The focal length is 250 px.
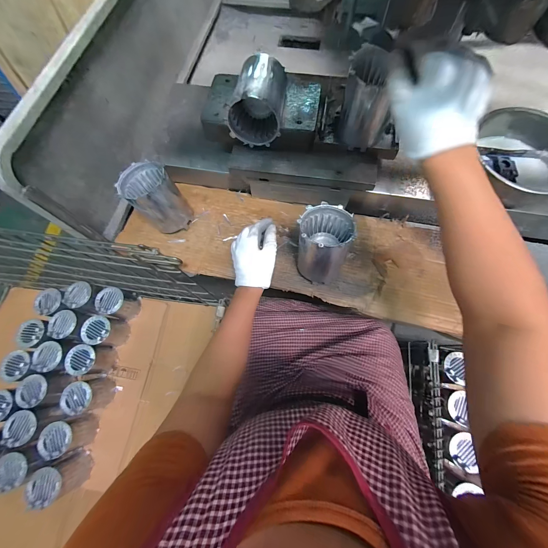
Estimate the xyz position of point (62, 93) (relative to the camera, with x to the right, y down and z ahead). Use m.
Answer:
(-0.356, -0.303, 0.421)

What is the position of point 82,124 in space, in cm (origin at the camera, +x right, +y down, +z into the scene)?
(-36.0, -28.1, 47.1)

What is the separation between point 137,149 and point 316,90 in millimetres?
437

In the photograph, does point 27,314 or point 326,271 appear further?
point 27,314

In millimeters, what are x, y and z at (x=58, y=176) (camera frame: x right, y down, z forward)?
(-378, -170, 439)

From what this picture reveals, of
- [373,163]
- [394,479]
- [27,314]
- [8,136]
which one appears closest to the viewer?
[394,479]

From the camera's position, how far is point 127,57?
1.738 feet

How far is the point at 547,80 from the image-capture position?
76.1 cm

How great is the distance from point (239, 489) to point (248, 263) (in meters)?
0.312

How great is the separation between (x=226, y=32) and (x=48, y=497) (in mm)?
1462

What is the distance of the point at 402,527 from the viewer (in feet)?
0.622

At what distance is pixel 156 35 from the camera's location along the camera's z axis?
613mm

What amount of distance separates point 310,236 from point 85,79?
504mm

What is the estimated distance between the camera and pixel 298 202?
1.814 feet

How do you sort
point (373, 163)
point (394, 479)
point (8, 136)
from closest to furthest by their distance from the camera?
point (394, 479), point (8, 136), point (373, 163)

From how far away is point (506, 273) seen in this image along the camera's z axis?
257mm

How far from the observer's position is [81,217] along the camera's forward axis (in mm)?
511

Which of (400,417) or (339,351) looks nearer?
(400,417)

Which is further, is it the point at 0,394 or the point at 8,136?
the point at 0,394

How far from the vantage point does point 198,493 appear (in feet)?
0.742

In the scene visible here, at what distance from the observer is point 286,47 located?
87.9 cm

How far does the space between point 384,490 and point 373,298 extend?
1.025 feet

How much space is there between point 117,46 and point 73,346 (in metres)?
0.786
